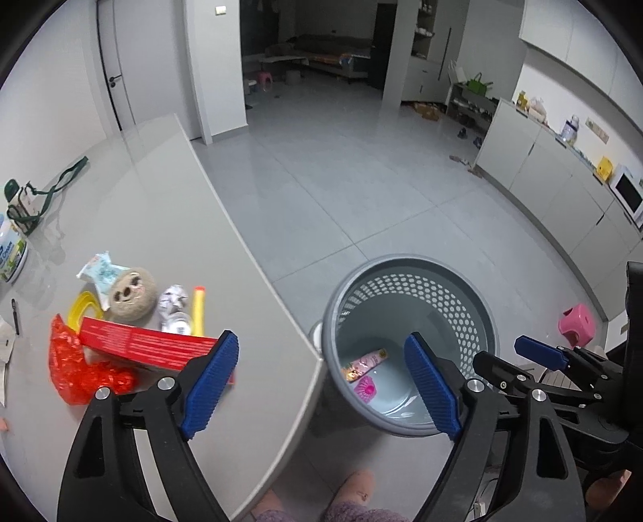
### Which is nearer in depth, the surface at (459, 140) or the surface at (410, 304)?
surface at (410, 304)

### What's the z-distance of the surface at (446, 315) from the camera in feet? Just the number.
1.3

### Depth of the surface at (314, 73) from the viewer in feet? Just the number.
12.2

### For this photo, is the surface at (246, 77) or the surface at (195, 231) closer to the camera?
surface at (195, 231)

